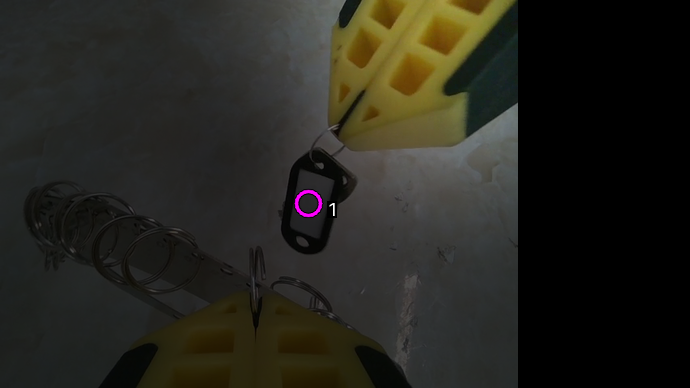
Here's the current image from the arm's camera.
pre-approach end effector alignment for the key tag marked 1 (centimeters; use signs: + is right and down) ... [2.1, -1.2]
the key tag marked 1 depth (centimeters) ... 13.1
